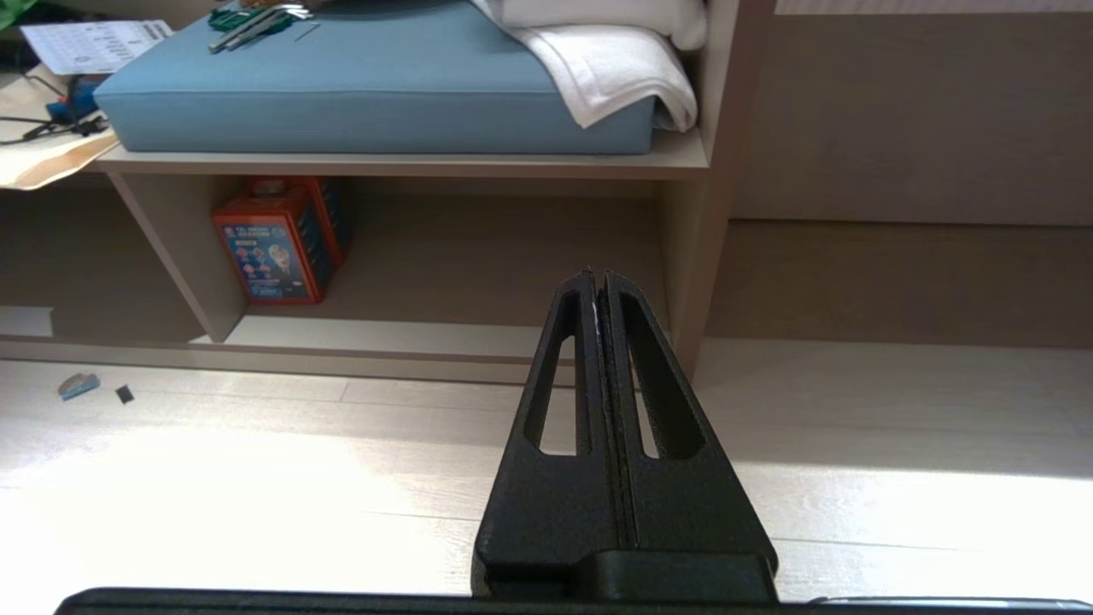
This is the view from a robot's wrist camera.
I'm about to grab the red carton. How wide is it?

156 millimeters

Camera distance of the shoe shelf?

963 millimeters

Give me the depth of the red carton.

941 millimeters

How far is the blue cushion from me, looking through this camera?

674 millimeters

